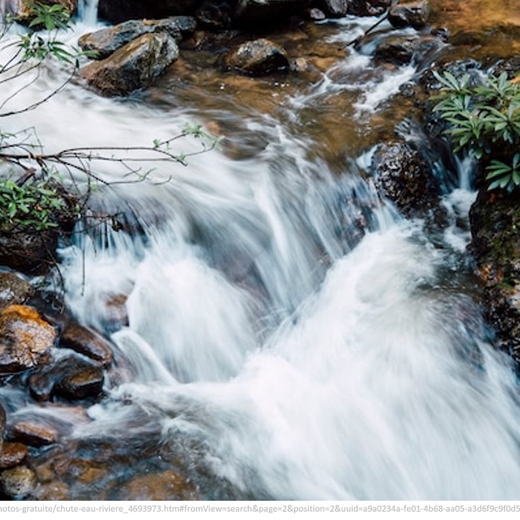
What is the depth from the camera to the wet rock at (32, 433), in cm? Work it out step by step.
Edges: (8, 428), (58, 438)
Physical span parallel to the image plane ≈ 29.1 cm
Span in pixels = √((58 - 8)² + (438 - 428)²) = 51 px
Focal length ≈ 610 px
Depth = focal length × physical span / span in pixels = 610 × 29.1 / 51 = 348.1 cm
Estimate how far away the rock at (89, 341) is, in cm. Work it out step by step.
Edges: (60, 332), (113, 358)
Physical span parallel to the image plane ≈ 39.3 cm
Span in pixels = √((113 - 60)² + (358 - 332)²) = 59 px
Depth = focal length × physical span / span in pixels = 610 × 39.3 / 59 = 406.3 cm
